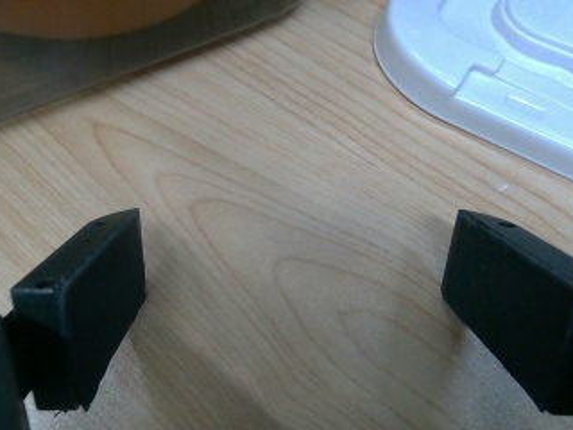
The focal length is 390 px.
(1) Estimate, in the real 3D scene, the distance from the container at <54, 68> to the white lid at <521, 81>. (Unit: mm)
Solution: Approximately 155 millimeters.
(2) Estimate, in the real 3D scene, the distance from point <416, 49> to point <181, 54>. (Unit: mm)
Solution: Approximately 82 millimeters.
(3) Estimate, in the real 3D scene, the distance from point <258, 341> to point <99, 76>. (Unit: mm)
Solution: Approximately 105 millimeters.
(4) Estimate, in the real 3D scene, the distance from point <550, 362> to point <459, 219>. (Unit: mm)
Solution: Approximately 31 millimeters.
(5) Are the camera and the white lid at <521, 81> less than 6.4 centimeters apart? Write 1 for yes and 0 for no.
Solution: 0
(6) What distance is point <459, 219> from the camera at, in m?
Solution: Approximately 0.09 meters.
